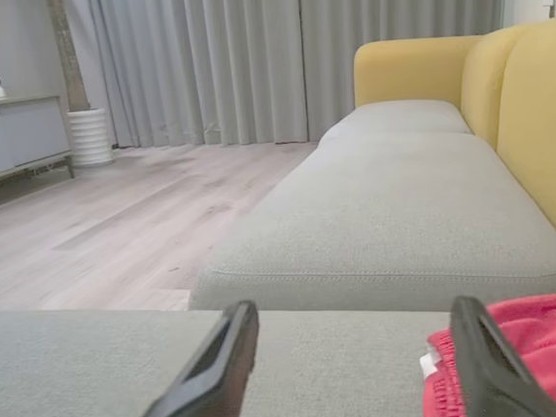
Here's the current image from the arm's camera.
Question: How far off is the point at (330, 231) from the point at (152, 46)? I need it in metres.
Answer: 3.70

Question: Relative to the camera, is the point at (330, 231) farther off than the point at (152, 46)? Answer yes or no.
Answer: no

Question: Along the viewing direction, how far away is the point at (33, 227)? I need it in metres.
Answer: 2.22

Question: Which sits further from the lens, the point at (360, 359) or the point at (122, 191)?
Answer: point at (122, 191)

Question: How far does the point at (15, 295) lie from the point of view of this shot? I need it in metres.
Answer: 1.52

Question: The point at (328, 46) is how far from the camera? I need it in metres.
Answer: 3.72

